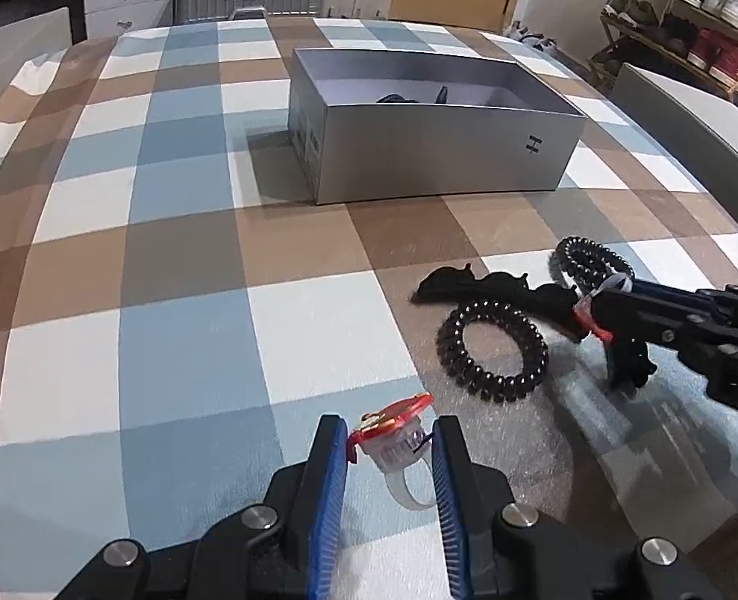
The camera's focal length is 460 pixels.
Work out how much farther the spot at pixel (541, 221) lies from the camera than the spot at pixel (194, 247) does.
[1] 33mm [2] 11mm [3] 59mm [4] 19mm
3
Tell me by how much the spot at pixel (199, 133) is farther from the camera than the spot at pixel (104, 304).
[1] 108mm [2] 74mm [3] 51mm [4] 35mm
1
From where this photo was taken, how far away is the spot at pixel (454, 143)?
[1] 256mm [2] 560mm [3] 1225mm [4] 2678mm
1
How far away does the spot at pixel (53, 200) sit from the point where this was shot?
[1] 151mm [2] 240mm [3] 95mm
2
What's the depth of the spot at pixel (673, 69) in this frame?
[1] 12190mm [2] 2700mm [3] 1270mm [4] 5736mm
3
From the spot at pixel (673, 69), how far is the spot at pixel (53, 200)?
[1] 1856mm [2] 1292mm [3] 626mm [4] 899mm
1
